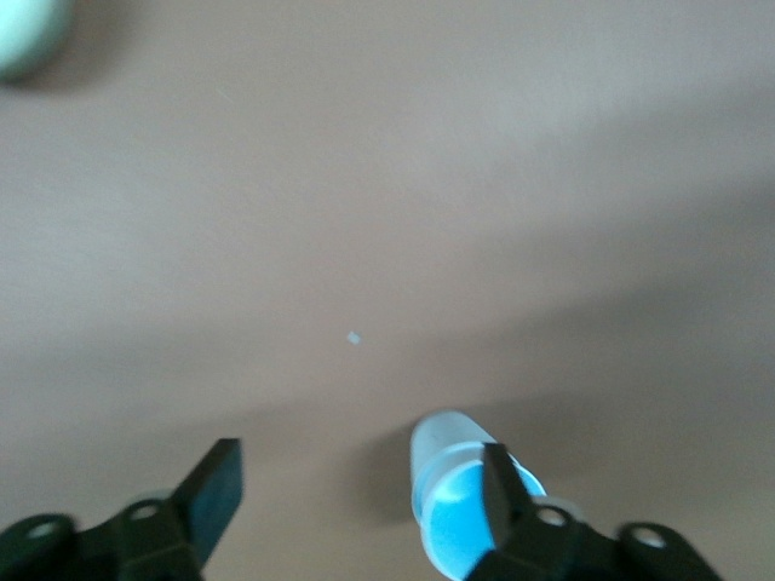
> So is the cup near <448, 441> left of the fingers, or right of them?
Right for the cup near <448, 441>.
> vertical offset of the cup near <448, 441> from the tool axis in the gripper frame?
It's 4.9 cm down in the gripper's frame.
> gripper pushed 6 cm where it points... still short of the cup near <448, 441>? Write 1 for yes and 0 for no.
1
